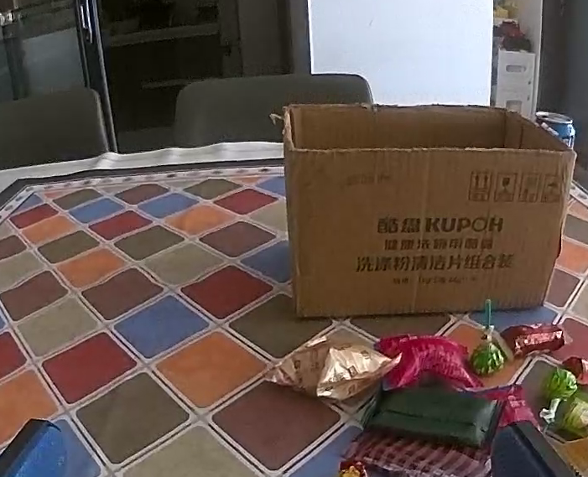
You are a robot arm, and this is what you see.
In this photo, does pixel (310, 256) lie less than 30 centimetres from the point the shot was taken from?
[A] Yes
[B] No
[B] No

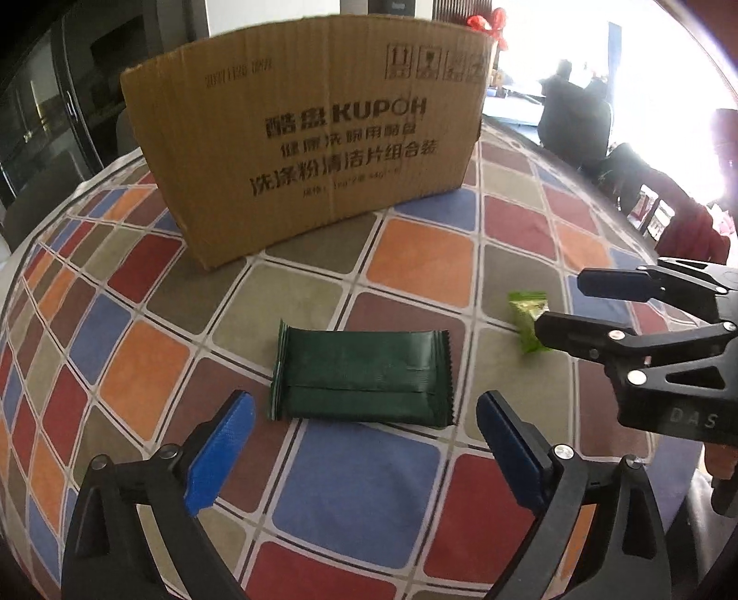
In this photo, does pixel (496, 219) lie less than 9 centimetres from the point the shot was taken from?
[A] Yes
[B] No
[B] No

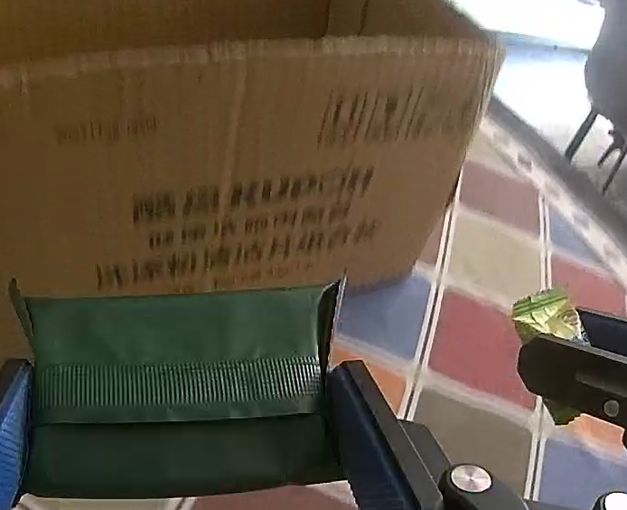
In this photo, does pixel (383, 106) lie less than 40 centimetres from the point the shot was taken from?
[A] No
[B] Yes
[B] Yes

